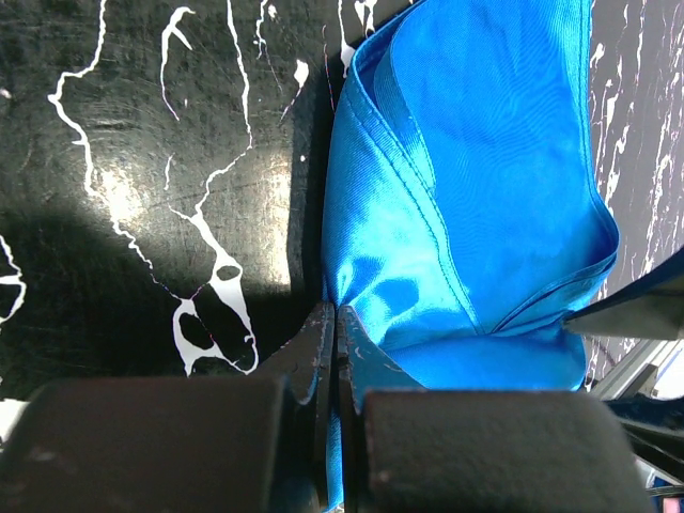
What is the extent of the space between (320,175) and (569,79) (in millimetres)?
169

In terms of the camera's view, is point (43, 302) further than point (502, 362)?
No

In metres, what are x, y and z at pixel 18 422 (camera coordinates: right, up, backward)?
(-0.025, -0.013, -0.032)

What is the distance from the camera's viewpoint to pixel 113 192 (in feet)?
0.334

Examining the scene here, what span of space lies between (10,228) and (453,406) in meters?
0.099

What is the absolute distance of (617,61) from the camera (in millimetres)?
288

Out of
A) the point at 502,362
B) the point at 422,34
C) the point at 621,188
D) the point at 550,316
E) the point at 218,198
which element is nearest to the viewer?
the point at 218,198

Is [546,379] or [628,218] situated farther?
[628,218]

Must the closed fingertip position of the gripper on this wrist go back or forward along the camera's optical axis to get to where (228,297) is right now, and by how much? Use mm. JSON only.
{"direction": "back", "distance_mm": 22}

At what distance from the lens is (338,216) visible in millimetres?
136

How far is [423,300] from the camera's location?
17.6cm

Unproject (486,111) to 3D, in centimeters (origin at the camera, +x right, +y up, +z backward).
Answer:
(6.5, 6.8, -18.9)

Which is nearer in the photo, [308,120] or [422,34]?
[308,120]

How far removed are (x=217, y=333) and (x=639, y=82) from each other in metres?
0.373

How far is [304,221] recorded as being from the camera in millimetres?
141

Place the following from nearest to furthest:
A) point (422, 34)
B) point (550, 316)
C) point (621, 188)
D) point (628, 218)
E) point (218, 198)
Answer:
point (218, 198)
point (422, 34)
point (550, 316)
point (621, 188)
point (628, 218)

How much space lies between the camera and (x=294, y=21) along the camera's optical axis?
0.124 metres

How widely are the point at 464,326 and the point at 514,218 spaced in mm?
67

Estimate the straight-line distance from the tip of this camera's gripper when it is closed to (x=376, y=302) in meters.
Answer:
0.015

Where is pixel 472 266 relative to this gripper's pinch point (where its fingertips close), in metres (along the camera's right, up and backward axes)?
(0.066, 0.016, -0.057)

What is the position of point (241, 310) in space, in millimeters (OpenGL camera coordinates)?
(-32, -16, -131)

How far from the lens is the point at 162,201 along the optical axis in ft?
0.359

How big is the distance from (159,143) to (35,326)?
0.173ft

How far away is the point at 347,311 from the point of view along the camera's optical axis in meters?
0.133

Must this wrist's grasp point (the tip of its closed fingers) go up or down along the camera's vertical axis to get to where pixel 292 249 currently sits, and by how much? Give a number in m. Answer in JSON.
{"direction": "up", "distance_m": 0.023}

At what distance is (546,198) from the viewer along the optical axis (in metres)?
0.241

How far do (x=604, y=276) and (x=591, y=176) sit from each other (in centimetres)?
6.7
